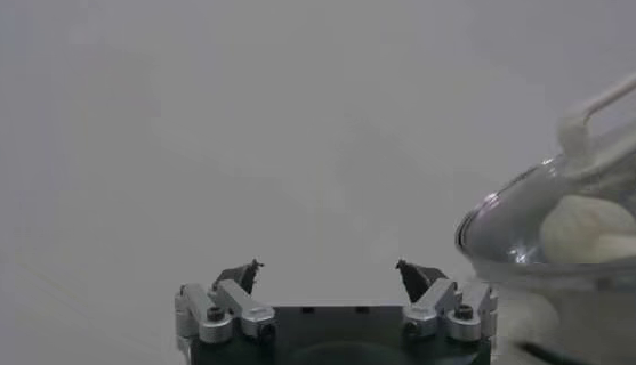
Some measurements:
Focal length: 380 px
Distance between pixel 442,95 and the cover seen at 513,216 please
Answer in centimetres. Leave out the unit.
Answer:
28.6
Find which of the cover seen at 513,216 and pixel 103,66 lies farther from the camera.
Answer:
pixel 103,66
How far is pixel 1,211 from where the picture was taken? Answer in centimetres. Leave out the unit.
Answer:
56.0
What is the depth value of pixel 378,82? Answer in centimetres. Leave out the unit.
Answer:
59.5
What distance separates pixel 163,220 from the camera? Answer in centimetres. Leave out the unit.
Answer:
57.8
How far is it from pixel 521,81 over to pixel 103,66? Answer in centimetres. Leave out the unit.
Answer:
65.9
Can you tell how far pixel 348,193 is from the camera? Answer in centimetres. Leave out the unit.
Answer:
59.1
